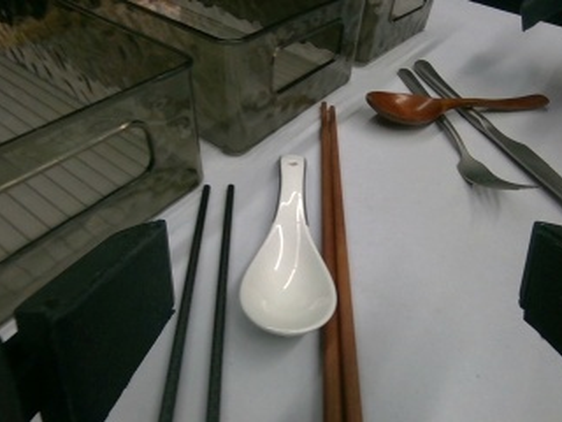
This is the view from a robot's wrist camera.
1. Of pixel (441, 153) and the white spoon at (287, 283), which one is farther from the camera?
1) pixel (441, 153)
2) the white spoon at (287, 283)
1) pixel (441, 153)
2. Of pixel (339, 39) and pixel (274, 398), which one is farther from the camera?
1) pixel (339, 39)
2) pixel (274, 398)
1) pixel (339, 39)
3. Of pixel (290, 136) and pixel (99, 178), which one is farther from the camera?
1) pixel (99, 178)
2) pixel (290, 136)
2) pixel (290, 136)
4. Of pixel (510, 294) and pixel (9, 123), which one is farther from the camera?
1) pixel (9, 123)
2) pixel (510, 294)
1) pixel (9, 123)
5. I'm wondering how far the white spoon at (287, 283) is from pixel (99, 178).
1) 13.4 centimetres
2) 9.1 centimetres
1) 13.4 centimetres
6. How far apart, point to point, are pixel (274, 398) and pixel (441, 153)?
1) 20.3 centimetres
2) 5.7 centimetres
3) 38.3 centimetres
4) 10.8 centimetres
1) 20.3 centimetres
